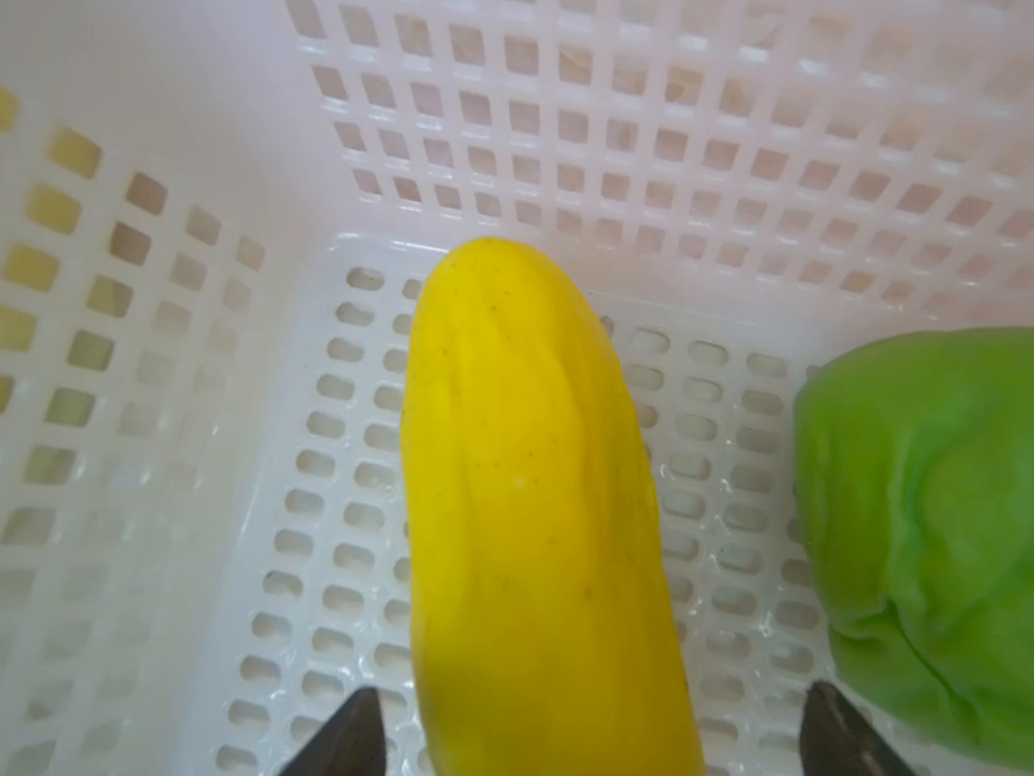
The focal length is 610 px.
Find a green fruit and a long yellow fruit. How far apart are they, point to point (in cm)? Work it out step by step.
Green fruit: pixel (1018, 549), depth ≈ 9.5 cm
Long yellow fruit: pixel (540, 558), depth ≈ 9.2 cm
Offset in the image plane ≈ 7.4 cm
Depth offset = 9.5 - 9.2 = 0.3 cm
Total distance = sqrt(offset in the image plane^2 + depth offset^2) = sqrt(7.4^2 + 0.3^2) = 7.4 cm
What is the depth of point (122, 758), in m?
0.131
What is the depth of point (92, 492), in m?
0.120
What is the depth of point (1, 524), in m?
0.106
